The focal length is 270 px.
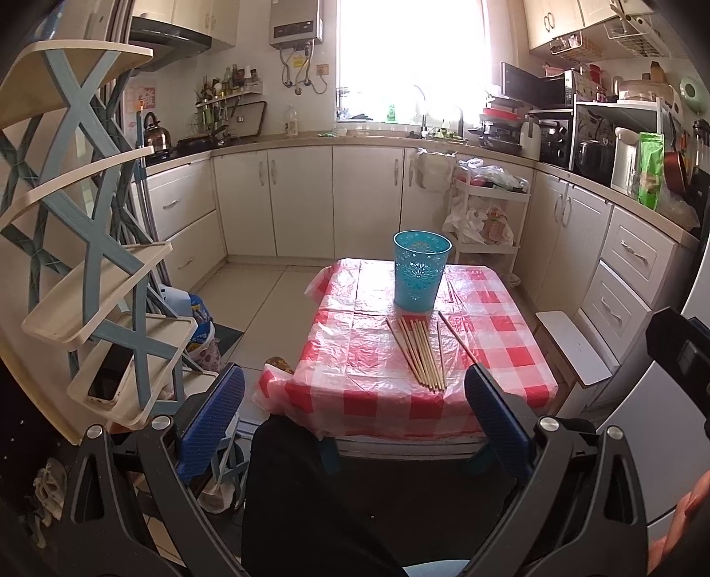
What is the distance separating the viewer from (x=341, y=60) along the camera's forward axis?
1.45 m

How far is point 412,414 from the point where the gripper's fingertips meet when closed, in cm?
35.5

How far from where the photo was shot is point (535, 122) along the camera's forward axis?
3.647ft

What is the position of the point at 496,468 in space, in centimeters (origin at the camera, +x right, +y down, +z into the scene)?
(44.6, 56.0, 62.5)

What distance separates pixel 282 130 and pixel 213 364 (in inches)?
65.08

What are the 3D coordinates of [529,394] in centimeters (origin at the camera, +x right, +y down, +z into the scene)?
(32.3, 19.5, 39.7)

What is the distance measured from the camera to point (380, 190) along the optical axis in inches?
54.81

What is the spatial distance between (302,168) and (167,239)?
0.81m

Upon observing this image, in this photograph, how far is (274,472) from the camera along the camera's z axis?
32.2 centimetres

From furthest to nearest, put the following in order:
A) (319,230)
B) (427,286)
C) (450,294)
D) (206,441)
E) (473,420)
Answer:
(319,230) → (450,294) → (427,286) → (473,420) → (206,441)

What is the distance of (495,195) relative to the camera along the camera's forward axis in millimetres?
1056

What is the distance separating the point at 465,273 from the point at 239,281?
129.1 cm

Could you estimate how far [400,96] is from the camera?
5.168 feet

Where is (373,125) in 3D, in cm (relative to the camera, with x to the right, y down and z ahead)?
(14.5, -114.3, 166.9)

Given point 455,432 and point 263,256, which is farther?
point 263,256

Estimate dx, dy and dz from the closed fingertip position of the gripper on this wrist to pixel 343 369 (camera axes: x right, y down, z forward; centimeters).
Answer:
(-1.8, 10.9, 34.3)

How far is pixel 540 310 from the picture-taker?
1158mm

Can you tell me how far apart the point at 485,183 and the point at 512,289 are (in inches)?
27.61

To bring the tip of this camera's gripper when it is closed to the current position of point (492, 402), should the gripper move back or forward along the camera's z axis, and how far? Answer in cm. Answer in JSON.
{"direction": "back", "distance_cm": 4.6}

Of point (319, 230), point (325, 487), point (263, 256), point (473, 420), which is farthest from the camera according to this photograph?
point (263, 256)

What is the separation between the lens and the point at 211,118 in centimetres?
152.8

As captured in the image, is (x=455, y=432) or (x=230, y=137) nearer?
(x=455, y=432)

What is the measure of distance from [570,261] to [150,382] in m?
1.43

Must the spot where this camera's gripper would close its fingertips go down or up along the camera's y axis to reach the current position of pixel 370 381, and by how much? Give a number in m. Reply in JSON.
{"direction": "down", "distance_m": 0.125}

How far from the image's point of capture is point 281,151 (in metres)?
1.32

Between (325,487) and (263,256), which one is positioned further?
(263,256)

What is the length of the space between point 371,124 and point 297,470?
6.416ft
